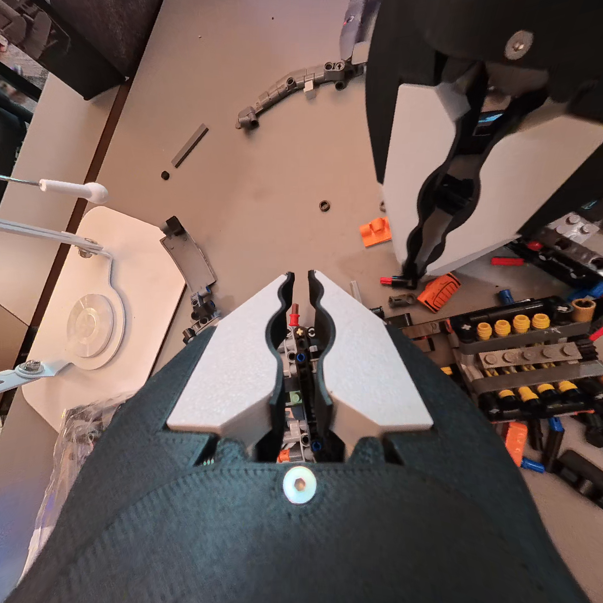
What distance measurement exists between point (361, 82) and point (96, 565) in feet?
0.90

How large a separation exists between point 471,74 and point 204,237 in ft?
0.68

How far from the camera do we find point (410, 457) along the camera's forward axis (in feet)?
0.19

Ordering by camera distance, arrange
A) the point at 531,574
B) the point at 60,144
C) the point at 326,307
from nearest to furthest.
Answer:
1. the point at 531,574
2. the point at 326,307
3. the point at 60,144

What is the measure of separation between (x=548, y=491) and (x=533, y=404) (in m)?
0.06

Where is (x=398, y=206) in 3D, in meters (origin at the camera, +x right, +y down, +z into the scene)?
(0.047, -0.046, 0.129)

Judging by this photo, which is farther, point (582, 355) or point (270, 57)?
point (270, 57)

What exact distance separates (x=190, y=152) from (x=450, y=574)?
1.018 ft

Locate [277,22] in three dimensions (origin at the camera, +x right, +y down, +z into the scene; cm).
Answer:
(-2.2, -25.0, 23.7)

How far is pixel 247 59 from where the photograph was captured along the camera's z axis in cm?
24.3

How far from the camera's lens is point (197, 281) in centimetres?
22.6

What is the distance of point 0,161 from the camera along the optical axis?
0.80 metres

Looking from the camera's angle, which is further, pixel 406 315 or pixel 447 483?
pixel 406 315

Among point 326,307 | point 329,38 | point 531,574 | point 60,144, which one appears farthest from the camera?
point 60,144

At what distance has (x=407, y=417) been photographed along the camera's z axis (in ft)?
0.21

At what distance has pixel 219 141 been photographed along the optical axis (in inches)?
9.58

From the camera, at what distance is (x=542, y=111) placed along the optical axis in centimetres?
8.3

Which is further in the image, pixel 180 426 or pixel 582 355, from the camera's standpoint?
pixel 582 355

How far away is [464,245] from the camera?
0.12m

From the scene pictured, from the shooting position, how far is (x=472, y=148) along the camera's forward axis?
0.17 meters

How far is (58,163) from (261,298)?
1.296 feet

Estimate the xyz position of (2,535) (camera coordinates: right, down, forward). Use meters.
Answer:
(-0.315, 0.246, 0.276)

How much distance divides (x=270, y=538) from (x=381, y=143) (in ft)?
0.44
